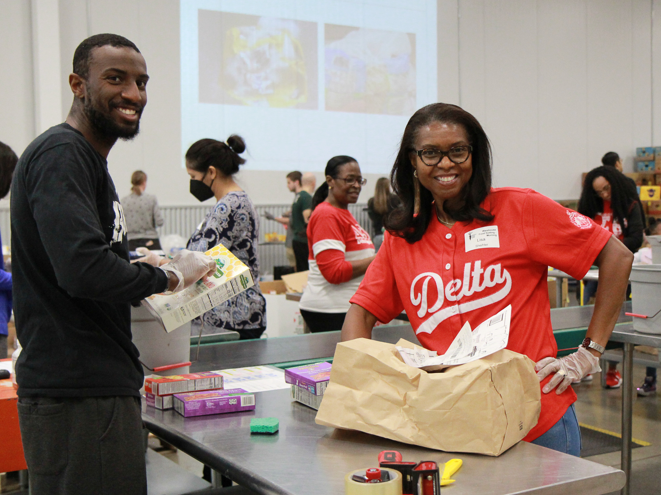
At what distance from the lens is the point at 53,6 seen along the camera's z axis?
7214mm

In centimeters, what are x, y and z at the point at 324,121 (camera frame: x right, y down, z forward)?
(-7, -152, 869)

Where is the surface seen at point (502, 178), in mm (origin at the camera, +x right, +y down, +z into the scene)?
(2417, -977, 10095)

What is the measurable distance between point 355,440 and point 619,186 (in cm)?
411

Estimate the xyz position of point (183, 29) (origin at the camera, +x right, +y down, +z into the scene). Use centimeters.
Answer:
(-161, -239, 793)

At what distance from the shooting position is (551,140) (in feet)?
34.6

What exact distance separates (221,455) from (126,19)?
23.6 feet

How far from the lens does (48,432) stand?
132cm

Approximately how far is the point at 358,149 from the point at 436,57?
70.6 inches

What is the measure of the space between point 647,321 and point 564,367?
1.14m

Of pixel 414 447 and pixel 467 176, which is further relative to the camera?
pixel 467 176

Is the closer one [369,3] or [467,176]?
[467,176]

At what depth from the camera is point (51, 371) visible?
4.32 feet

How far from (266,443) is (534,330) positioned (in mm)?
589

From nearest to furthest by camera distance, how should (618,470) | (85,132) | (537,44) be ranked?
1. (618,470)
2. (85,132)
3. (537,44)

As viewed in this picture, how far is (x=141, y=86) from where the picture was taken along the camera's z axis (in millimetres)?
1464

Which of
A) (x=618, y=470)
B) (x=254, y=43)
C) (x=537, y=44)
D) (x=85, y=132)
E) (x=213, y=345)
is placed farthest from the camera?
(x=537, y=44)

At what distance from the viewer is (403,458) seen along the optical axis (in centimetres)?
122

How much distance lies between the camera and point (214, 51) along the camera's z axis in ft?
26.4

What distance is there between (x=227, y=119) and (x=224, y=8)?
1236 mm

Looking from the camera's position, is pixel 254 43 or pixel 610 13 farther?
pixel 610 13

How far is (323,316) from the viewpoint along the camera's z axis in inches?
134

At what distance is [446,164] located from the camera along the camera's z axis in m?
1.54
